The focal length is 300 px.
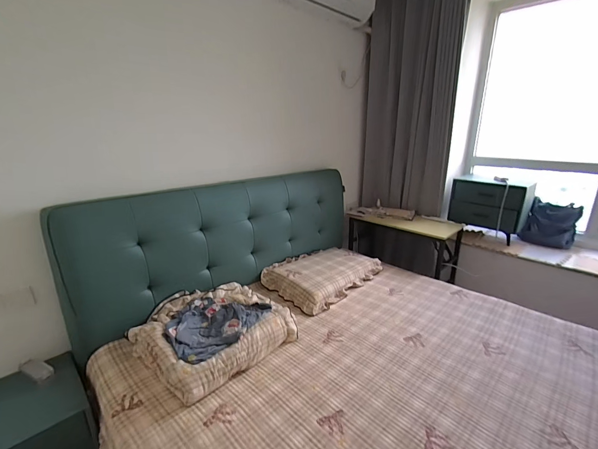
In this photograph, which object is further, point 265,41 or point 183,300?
point 265,41

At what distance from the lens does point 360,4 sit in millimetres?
2003

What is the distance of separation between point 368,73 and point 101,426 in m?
2.61

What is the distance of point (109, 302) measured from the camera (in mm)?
1290

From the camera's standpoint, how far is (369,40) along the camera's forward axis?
2.26 metres

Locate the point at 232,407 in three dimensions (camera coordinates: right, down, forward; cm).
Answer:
(-23.1, 63.3, 104.8)

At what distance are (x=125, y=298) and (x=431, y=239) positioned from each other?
1.91 metres

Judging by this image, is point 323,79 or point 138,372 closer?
point 138,372

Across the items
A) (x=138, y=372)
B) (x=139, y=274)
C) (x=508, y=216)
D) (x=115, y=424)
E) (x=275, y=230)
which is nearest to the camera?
(x=115, y=424)

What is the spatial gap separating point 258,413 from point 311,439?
19.7cm

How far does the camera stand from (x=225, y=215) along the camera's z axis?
1605 mm

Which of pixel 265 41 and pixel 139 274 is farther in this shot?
pixel 265 41

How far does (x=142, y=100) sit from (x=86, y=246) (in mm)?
1271

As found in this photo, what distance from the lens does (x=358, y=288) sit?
179.5 cm

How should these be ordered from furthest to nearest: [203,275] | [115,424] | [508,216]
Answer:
[508,216], [203,275], [115,424]

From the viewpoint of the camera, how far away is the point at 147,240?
4.469 feet

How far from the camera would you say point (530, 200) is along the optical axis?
7.165 feet

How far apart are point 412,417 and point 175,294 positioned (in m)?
1.11

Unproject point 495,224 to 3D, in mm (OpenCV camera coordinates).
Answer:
(1431, 3, 2195)

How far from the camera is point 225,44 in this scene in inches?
80.76

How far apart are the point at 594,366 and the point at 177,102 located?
268.1 cm

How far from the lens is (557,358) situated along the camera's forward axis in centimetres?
123.3

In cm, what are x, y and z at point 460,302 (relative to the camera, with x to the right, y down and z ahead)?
(89.1, 42.8, 166.4)
